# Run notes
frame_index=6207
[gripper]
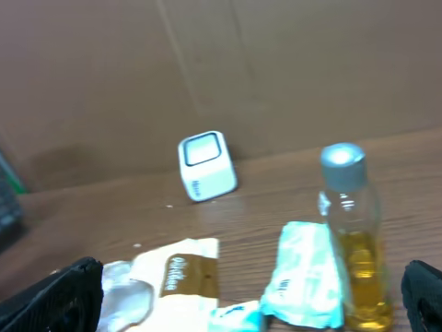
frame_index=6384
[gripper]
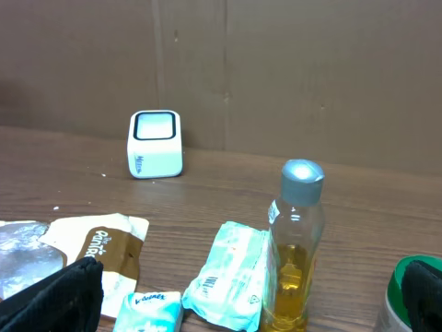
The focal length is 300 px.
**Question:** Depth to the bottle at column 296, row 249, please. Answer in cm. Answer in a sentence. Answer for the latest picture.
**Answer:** The camera is 22.2 cm from the bottle at column 296, row 249.

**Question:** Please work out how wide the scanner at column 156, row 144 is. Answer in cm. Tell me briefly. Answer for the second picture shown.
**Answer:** Around 9.0 cm across.

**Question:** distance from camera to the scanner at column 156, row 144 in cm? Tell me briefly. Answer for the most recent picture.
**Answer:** 50.7 cm from the camera.

